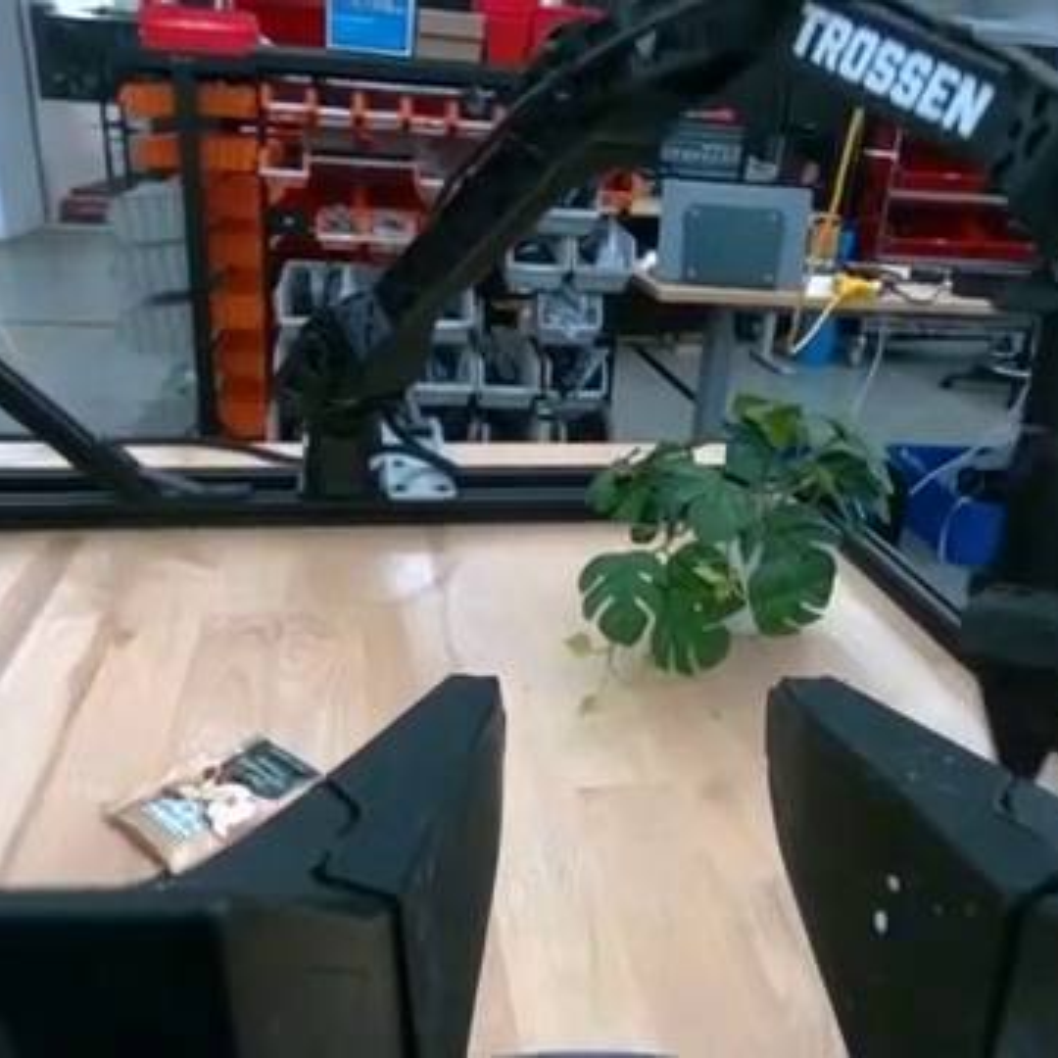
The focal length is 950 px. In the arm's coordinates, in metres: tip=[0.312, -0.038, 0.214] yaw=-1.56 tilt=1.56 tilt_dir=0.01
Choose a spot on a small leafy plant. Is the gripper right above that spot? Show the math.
Small leafy plant: at (736, 524)
Spot straight below the gripper: below the picture
Error right in the picture ≈ 0.097 m
Error up in the picture ≈ 0.387 m
Picture right, in the arm's axes = (cos(yaw), sin(yaw)) = (cos(-1.56), sin(-1.56)) = (0.011, -1.000)
Picture up, in the arm's axes = (-sin(yaw), cos(yaw)) = (1.000, 0.011)
Move = error right · picture right + error up · picture up = 0.097 · (0.011, -1.000) + 0.387 · (1.000, 0.011) = (0.388, -0.093) m
Goal = tip + move = (0.312, -0.038) + (0.388, -0.093) = (0.700, -0.131) m
Distance to move = √(0.388² + (-0.093)²) = 0.399 m
Lined up (within 0.02 m)? 0.399 ≥ 0.02, so no
